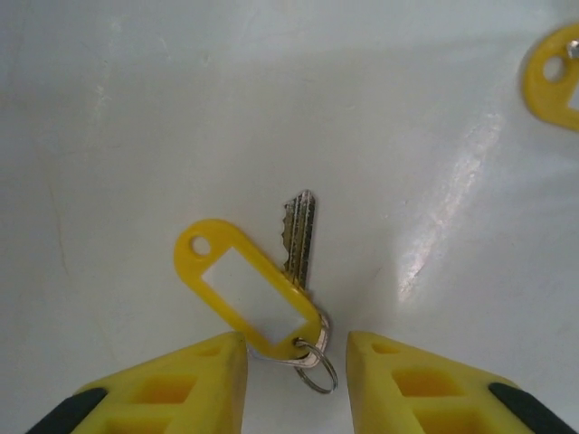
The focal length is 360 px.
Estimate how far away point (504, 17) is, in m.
0.08
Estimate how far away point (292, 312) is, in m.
0.10
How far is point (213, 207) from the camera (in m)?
0.09
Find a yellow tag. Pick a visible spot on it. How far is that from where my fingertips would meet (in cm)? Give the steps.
Where the fingertips would meet: pixel (296, 348), depth ~ 9.4 cm
Yellow tag: pixel (228, 271), depth ~ 9.9 cm
Ahead = object depth - fingertip depth = 9.9 - 9.4 = 0.5 cm
Right of the fingertips ~ -1.9 cm
Down from the fingertips ~ -2.0 cm
Straight-line distance = sqrt(ahead**2 + right**2 + down**2) = sqrt(0.5**2 + (-1.9)**2 + (-2.0)**2) = 2.8 cm
